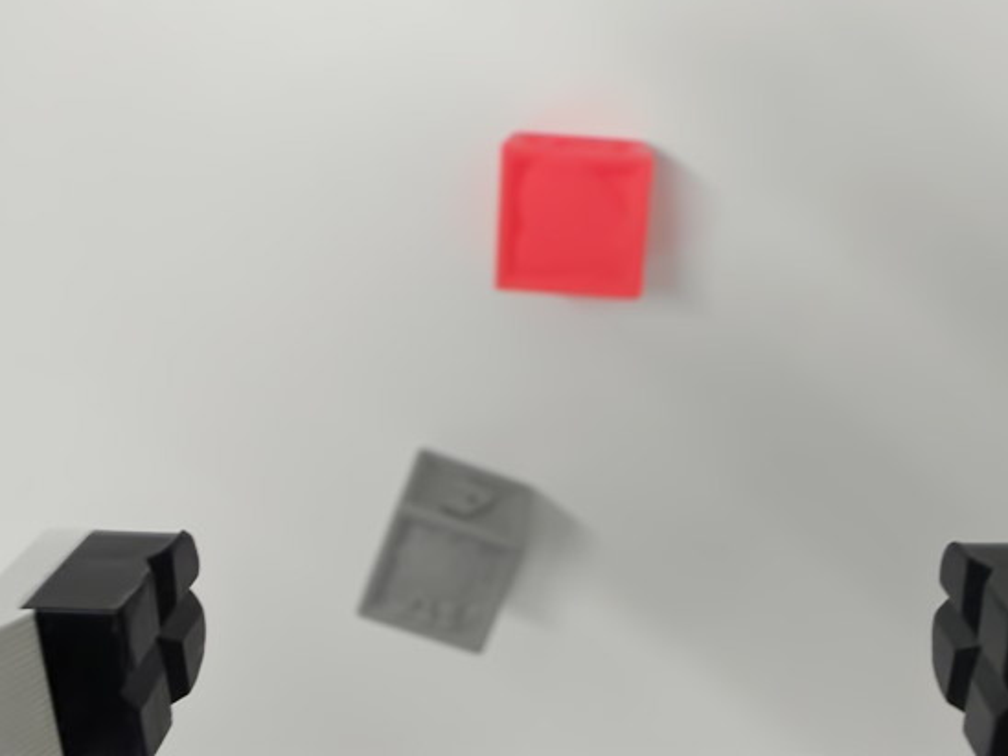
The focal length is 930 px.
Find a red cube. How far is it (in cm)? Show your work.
Pixel: (571, 190)
Opposite edges: (500, 210), (647, 220)
Span in the image = sqrt((647 - 500)**2 + (220 - 210)**2) = 147 px
Actual span ~ 5.3 cm
Depth = focal length * actual span / span in the image = 930 * 5.3 / 147 = 33.5 cm
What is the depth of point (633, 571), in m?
0.43
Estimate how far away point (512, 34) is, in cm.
36.9
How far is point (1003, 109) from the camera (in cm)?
37.7
